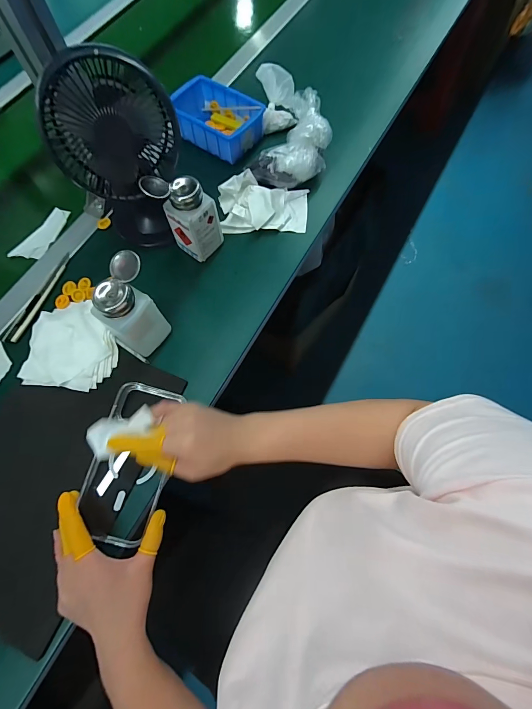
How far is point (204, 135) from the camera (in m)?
0.516
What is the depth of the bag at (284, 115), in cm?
52.1
